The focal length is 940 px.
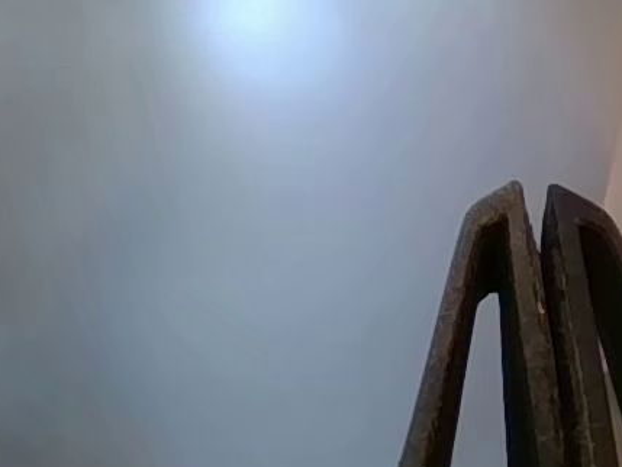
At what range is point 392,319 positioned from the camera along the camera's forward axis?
849mm

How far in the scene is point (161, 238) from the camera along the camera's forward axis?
734mm

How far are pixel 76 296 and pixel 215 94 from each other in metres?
0.213

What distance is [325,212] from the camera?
74.6 centimetres

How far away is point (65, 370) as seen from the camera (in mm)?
817

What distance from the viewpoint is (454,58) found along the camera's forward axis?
2.188 feet

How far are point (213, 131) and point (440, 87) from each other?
16.6 cm

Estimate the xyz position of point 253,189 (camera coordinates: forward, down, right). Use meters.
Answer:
(0.717, -0.032, -0.040)

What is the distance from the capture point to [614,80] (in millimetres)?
704

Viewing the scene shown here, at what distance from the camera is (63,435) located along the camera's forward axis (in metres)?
0.874

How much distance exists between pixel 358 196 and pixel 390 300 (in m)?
0.131

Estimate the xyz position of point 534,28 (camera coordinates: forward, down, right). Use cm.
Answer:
(66.0, -14.8, 16.3)

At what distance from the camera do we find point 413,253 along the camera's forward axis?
0.794 m

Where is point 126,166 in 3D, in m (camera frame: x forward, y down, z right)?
(0.684, -0.046, -0.125)

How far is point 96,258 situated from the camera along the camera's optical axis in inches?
28.99
